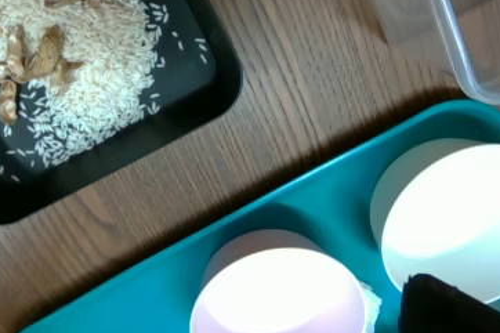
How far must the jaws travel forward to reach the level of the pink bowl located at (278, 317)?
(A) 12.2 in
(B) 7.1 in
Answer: (B)
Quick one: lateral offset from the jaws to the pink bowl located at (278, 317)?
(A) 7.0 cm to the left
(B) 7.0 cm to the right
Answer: (B)
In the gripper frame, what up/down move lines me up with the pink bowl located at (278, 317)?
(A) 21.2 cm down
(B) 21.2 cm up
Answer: (A)
